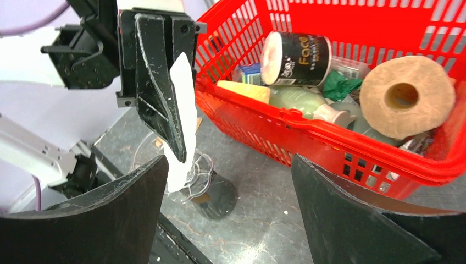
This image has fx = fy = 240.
<question>How far forward is the tape roll seen at (x=406, y=96), measured from the fingertips along where the gripper points (cm)? Leave out the unit.</question>
<answer>17.1</answer>
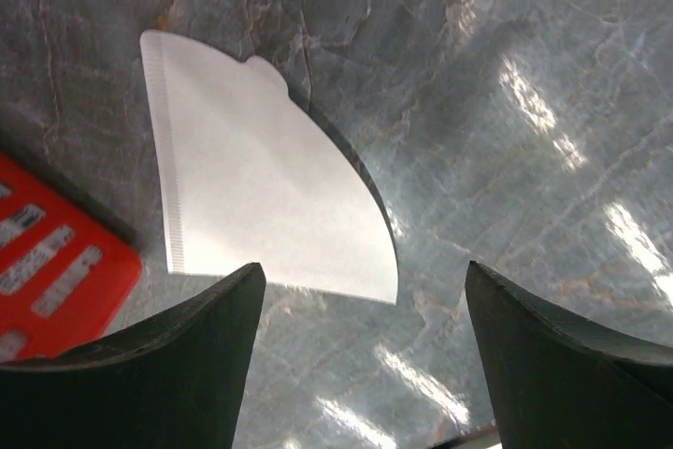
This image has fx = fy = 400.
<question>How far forward is the red basket seen at (x=58, y=268), measured from the fingertips along where the gripper points (cm)? Leave out the unit.</question>
<answer>0.9</answer>
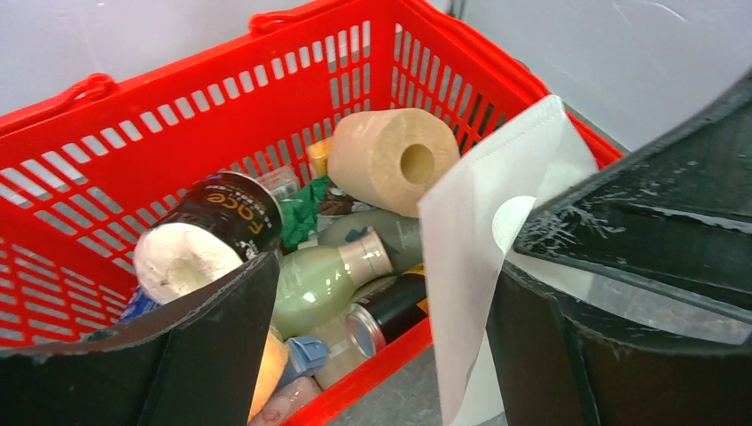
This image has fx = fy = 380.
<question>How far forward is the green bottle seen at (x=325, y=271), measured from the fingertips along where the gripper points (cm)? Leave out the unit.</question>
<answer>11.6</answer>
